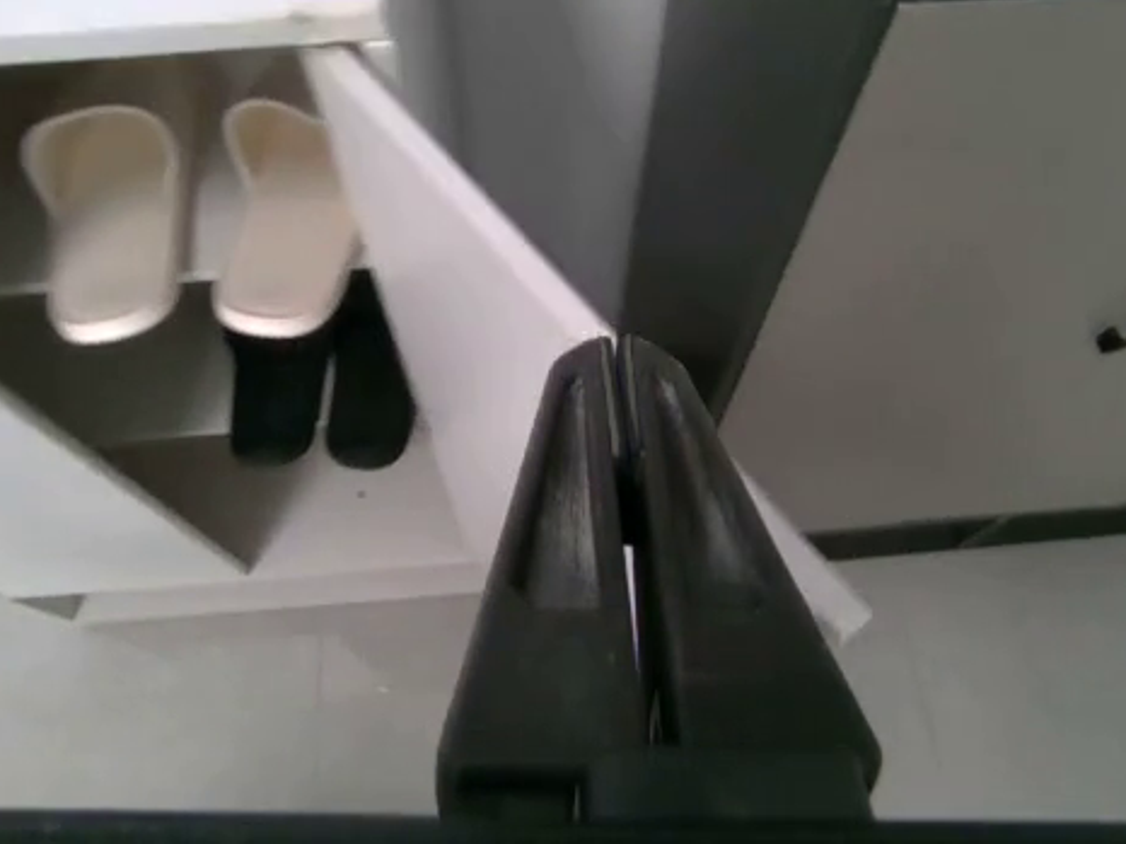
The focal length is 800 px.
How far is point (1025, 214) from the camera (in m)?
0.449
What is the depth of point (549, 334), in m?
0.250
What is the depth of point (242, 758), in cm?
100.4
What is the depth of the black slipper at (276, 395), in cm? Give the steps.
Real span: about 7.8 cm
Opposite edges: (232, 397), (319, 395)
Span in pixels = sqrt((319 - 232)^2 + (397 - 395)^2) = 87 px
Distance = focal length * real span / span in pixels = 800 * 7.8 / 87 = 71.7 cm
